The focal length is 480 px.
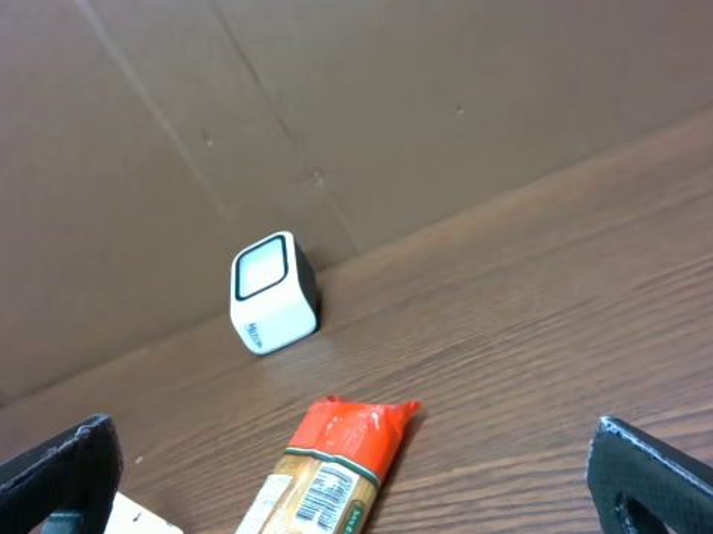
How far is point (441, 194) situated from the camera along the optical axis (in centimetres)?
62.1

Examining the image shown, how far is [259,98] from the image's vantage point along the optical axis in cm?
58.7

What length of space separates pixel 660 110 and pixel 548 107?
0.123 meters

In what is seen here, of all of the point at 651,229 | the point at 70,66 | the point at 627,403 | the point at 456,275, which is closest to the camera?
the point at 627,403

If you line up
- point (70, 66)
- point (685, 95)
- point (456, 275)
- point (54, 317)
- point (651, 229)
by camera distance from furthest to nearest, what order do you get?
1. point (54, 317)
2. point (70, 66)
3. point (685, 95)
4. point (456, 275)
5. point (651, 229)

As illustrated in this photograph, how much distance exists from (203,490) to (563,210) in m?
0.438

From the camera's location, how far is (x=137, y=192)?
669 mm

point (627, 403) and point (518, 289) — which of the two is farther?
point (518, 289)

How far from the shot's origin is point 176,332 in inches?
30.61

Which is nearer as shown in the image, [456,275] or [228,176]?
[456,275]

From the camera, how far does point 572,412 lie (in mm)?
296

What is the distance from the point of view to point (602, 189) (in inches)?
19.66

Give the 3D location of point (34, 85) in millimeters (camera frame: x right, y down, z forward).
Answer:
(-412, -233, 609)

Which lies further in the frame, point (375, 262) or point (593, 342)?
point (375, 262)

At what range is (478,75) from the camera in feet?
1.795

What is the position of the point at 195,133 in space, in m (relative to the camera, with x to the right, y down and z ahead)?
(-0.207, -0.173, 0.618)

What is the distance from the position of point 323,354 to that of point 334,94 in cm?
30.7

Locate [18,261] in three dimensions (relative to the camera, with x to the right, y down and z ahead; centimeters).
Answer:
(-53.5, -0.9, 75.3)

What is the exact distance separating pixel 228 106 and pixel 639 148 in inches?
18.95

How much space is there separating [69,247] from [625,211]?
744 mm

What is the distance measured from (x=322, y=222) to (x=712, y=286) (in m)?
0.448

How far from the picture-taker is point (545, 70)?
21.14 inches

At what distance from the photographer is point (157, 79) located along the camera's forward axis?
23.18 inches
